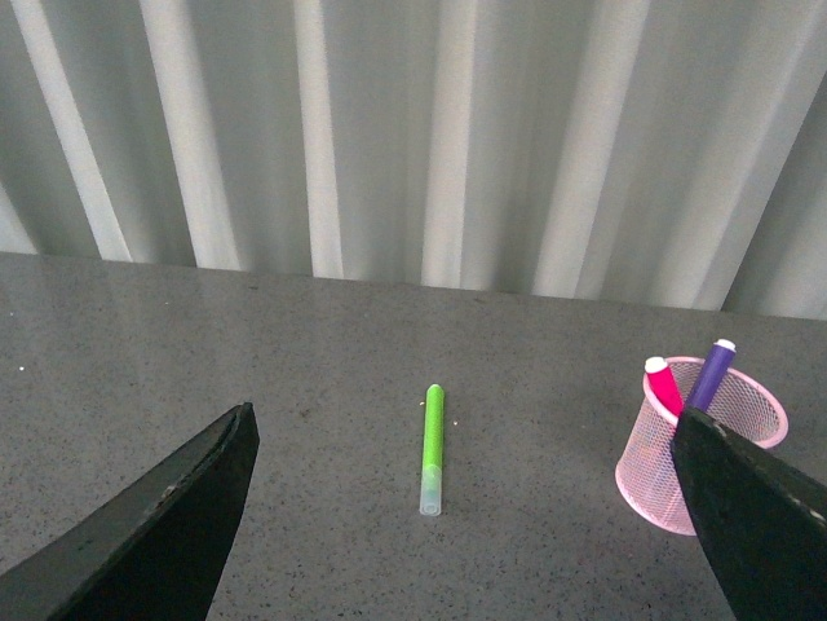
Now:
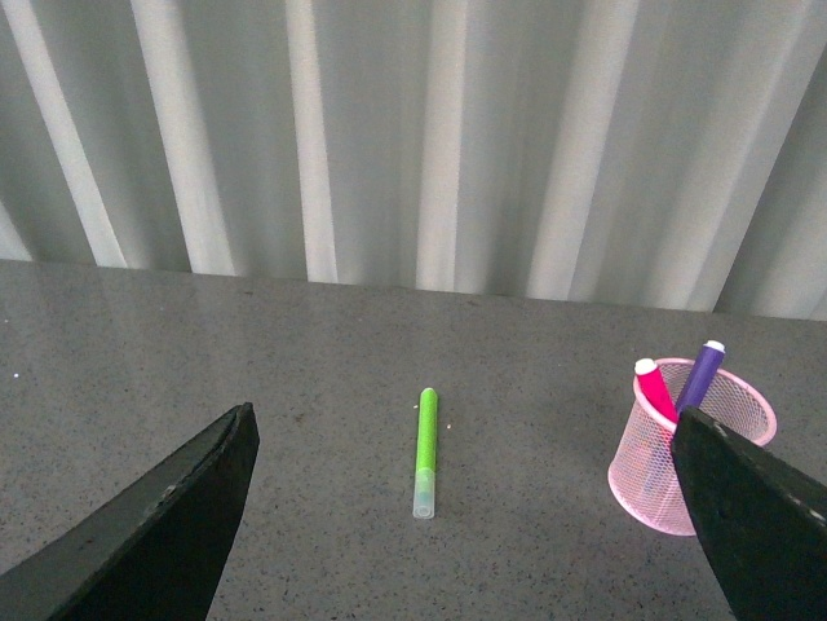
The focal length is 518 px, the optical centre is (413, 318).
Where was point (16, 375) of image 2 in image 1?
[21, 368]
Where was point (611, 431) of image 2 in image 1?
[619, 429]
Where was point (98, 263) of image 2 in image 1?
[103, 256]
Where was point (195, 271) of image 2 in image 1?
[200, 265]
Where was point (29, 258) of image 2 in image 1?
[33, 251]
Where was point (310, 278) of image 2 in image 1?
[316, 274]
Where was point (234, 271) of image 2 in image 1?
[239, 265]
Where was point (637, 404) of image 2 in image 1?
[647, 402]
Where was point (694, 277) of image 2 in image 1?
[702, 276]
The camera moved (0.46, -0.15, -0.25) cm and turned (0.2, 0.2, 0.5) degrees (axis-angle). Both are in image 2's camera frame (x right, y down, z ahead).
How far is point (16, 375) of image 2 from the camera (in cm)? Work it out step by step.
Same point in image 1: (21, 368)
Lens distortion: small
Without the rotation = (21, 368) rotated by (-0.2, -0.2, -0.5) degrees = (18, 373)
Shift in x = 18 − 16 = 2 px, too small to triangulate
Estimated depth ≈ 50.2 cm
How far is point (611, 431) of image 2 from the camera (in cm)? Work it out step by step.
Same point in image 1: (619, 429)
Lens distortion: small
Without the rotation = (619, 429) rotated by (-0.2, -0.2, -0.5) degrees = (618, 429)
Shift in x = 618 − 611 = 7 px, too small to triangulate
Estimated depth ≈ 46.7 cm
